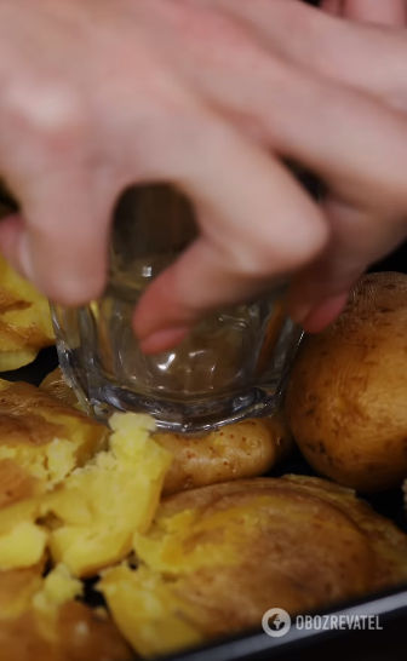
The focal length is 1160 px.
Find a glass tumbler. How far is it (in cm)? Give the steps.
Position in the image: (188, 369)
Edges: (110, 246), (253, 415)
Span in pixels = sqrt((253 - 110)**2 + (415 - 246)**2) = 221 px
Real span ~ 6.5 cm
Depth = focal length * real span / span in pixels = 1160 * 6.5 / 221 = 34.1 cm
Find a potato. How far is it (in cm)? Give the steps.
Position in the image: (210, 447)
Edges: (40, 389), (275, 461)
Span in pixels = sqrt((275 - 40)**2 + (461 - 389)**2) = 246 px
Real span ~ 7.0 cm
Depth = focal length * real span / span in pixels = 1160 * 7.0 / 246 = 33.0 cm
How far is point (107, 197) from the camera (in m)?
0.23
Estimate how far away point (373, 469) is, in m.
0.32
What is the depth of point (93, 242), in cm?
23.5
